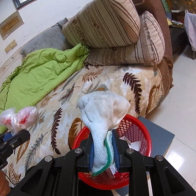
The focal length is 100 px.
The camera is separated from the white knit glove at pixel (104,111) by 4.1 in.
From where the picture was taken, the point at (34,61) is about 30.9 in away.
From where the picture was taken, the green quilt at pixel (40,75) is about 30.6 in away.
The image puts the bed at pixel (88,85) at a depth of 19.9 in.
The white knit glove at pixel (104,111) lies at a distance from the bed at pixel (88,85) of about 16.3 in.
